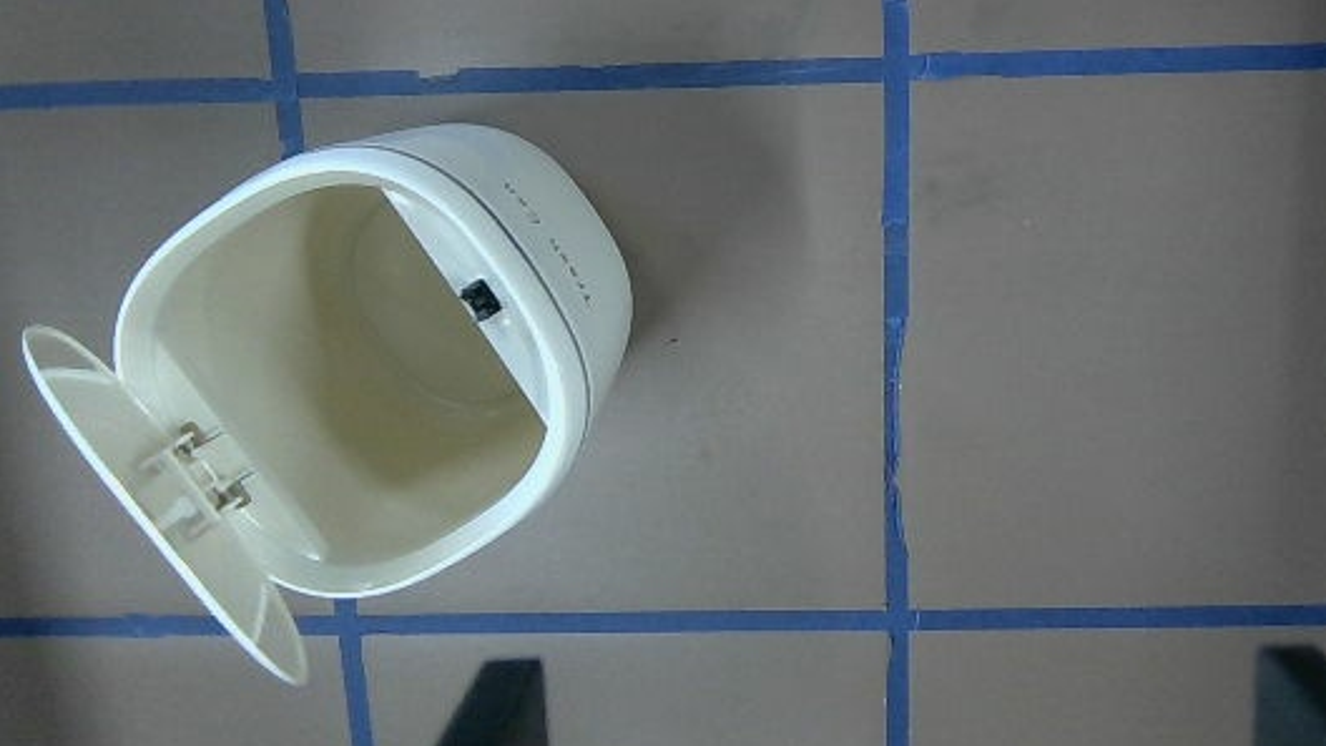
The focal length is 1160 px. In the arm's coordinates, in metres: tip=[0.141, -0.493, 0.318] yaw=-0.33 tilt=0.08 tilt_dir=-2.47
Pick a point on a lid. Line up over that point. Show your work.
Lid: pixel (151, 470)
Where the gripper would land: (870, 277)
Offset right in the image ≈ -0.209 m
Offset up in the image ≈ -0.028 m
Image right, in the arm's axes = (cos(yaw), sin(yaw)) = (cos(-0.33), sin(-0.33)) = (0.946, -0.324)
Image up, in the arm's axes = (-sin(yaw), cos(yaw)) = (0.324, 0.946)
Move = offset right * image right + offset up * image up = -0.209 * (0.946, -0.324) + (-0.028) * (0.324, 0.946) = (-0.207, 0.041) m
Target = tip + move = (0.141, -0.493) + (-0.207, 0.041) = (-0.066, -0.452) m
Distance to move = sqrt((-0.207)^2 + 0.041^2) = 0.211 m
Lined up to begin with (within 0.02 m)? 0.211 >= 0.02, so no
